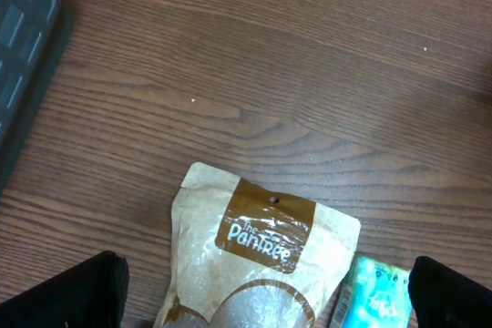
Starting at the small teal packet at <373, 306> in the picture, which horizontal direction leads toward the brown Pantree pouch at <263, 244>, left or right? left
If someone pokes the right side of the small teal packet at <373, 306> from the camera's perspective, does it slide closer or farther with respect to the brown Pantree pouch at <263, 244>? closer
